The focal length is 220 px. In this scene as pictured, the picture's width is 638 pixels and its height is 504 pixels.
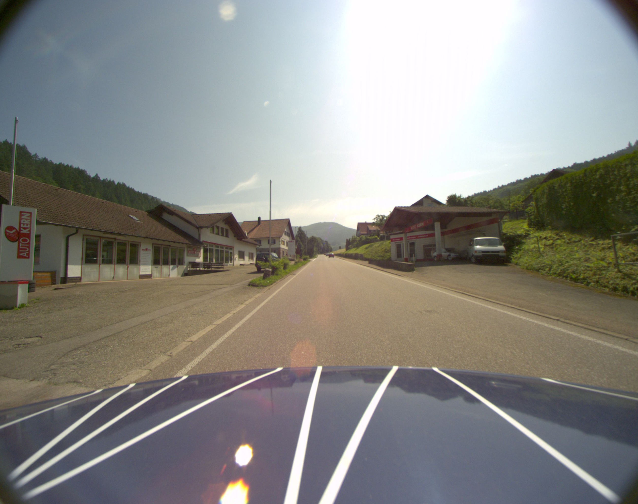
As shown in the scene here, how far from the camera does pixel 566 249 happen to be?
456 inches

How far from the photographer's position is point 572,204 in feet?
40.0

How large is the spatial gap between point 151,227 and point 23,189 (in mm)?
7827

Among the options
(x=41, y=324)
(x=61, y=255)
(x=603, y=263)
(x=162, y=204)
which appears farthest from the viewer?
(x=162, y=204)

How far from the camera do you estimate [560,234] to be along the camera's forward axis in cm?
1372

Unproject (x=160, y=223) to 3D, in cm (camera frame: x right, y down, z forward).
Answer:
(-1789, -351, 2516)

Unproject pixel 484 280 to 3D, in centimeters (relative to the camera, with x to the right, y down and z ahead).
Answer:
(762, 121, 1039)

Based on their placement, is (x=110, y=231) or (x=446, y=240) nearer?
(x=110, y=231)

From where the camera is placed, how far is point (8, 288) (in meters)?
7.40

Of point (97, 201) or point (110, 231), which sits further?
point (97, 201)

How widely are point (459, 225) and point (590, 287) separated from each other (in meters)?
18.5

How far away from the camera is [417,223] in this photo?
86.4 feet

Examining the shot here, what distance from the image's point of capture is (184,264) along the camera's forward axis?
77.2ft

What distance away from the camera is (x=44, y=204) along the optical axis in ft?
46.0

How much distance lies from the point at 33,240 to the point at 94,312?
3.73 meters

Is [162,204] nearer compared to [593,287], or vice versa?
[593,287]

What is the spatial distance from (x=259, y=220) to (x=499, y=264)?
56.0 meters

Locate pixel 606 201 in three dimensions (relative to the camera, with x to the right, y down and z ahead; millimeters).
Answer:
(12206, -2238, 9557)

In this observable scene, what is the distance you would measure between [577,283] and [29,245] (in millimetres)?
20306

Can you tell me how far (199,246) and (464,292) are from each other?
2625 centimetres

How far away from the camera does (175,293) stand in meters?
10.4

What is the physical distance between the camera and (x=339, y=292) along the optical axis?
9.37 meters

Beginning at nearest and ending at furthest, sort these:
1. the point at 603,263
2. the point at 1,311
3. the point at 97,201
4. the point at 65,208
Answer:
the point at 1,311 → the point at 603,263 → the point at 65,208 → the point at 97,201
